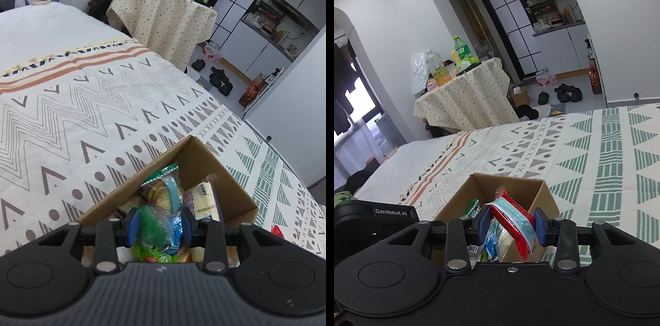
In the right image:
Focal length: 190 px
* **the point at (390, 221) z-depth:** 14 cm
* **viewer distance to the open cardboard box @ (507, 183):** 29 cm
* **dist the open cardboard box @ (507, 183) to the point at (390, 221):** 19 cm
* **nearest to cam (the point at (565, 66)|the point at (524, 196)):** the point at (524, 196)
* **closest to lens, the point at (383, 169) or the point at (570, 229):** the point at (570, 229)
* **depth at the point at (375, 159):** 233 cm
